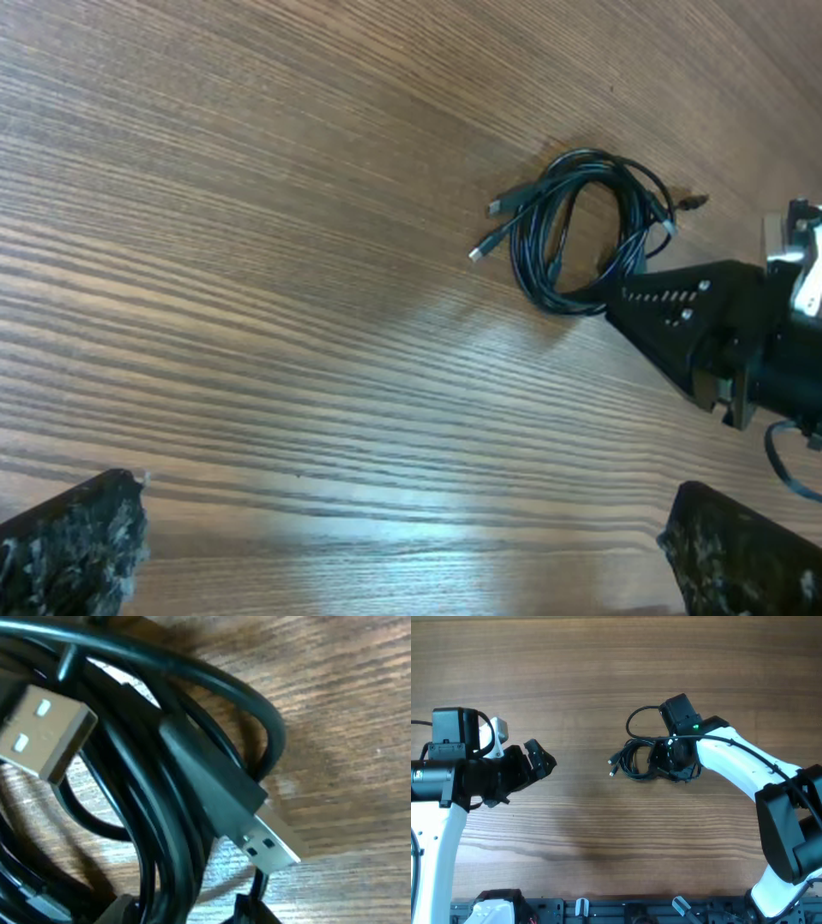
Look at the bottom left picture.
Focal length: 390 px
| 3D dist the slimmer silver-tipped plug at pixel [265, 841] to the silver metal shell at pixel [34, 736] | 4.8 cm |
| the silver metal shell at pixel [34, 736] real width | 1.3 cm |
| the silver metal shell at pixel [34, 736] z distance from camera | 6.5 cm |
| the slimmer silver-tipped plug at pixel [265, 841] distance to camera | 7.8 cm |
